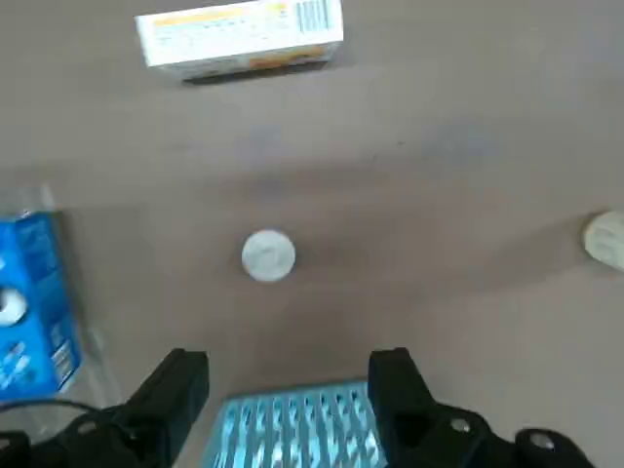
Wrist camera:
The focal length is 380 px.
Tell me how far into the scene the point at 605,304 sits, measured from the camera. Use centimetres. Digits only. 49.7
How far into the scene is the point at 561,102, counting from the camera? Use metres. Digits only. 0.420
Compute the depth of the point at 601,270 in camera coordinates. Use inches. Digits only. 19.0
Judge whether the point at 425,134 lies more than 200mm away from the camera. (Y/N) Y
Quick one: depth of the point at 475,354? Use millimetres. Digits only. 501
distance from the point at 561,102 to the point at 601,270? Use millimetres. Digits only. 224
